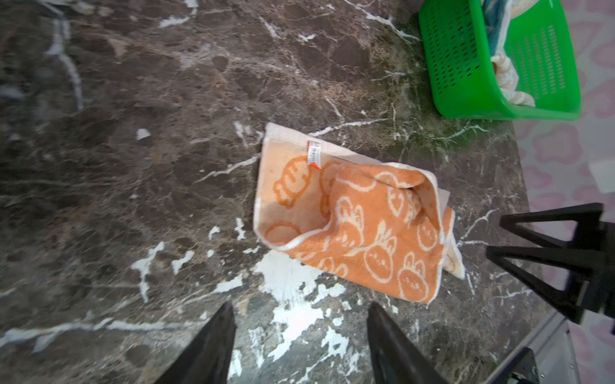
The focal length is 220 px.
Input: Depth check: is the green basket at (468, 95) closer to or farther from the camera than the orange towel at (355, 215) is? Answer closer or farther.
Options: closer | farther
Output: farther
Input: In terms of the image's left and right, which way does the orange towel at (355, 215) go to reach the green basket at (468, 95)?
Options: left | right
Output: right
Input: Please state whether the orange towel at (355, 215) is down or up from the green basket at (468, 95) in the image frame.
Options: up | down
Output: down
